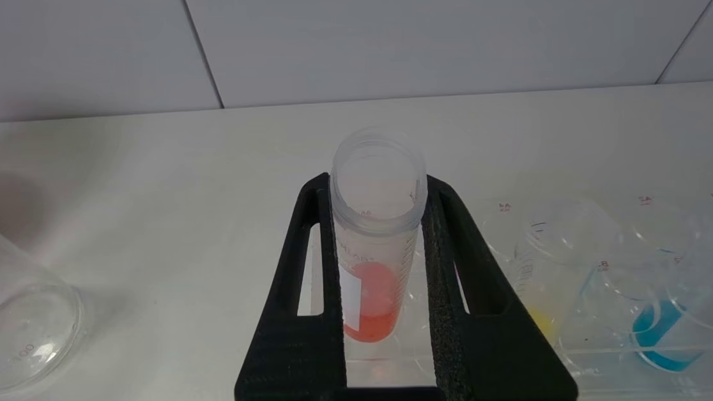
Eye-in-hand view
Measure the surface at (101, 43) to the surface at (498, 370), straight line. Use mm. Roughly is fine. Looks like 379 millimetres.
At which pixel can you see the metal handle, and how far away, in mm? The camera can't see the metal handle from here.
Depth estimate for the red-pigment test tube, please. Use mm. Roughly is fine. 125 millimetres from the camera.
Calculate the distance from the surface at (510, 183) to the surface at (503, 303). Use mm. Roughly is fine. Best guess: 255 millimetres.
